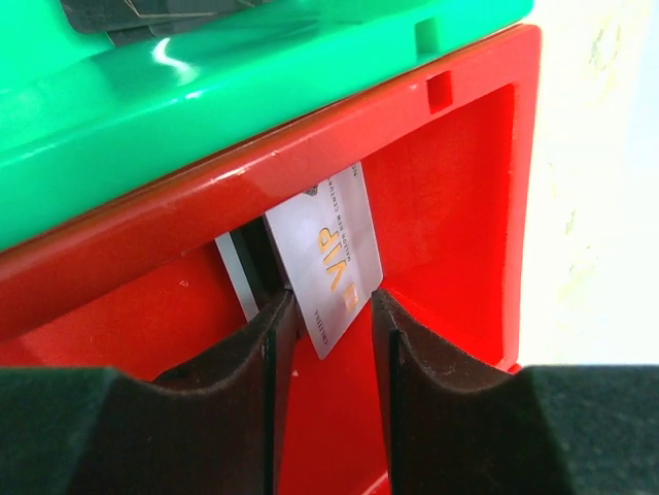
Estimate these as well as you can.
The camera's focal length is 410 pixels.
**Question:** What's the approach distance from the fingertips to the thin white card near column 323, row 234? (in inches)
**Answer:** 0.7 inches

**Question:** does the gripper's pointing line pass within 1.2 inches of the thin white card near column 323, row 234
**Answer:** Yes

